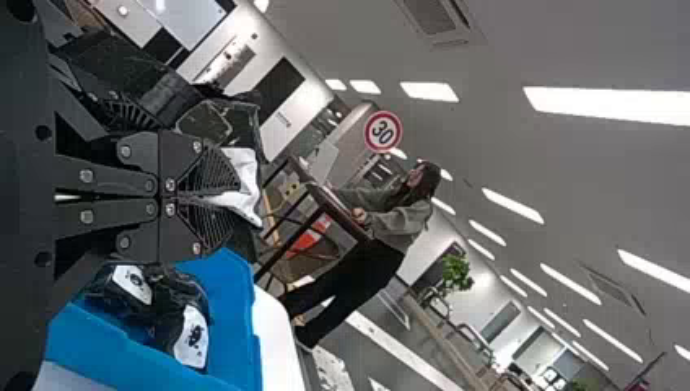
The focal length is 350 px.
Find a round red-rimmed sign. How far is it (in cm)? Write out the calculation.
Location: (383, 132)
Opposite edges: (383, 111), (383, 152)
Span in pixels = 152 - 111 = 41 px
Physical span ≈ 46.0 cm
Depth = focal length · physical span / span in pixels = 350 · 46.0 / 41 = 392.7 cm
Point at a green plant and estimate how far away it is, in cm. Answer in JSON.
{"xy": [458, 272], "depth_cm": 662.1}
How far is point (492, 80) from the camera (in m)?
3.23
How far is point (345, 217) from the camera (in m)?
1.86
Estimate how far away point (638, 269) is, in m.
3.81
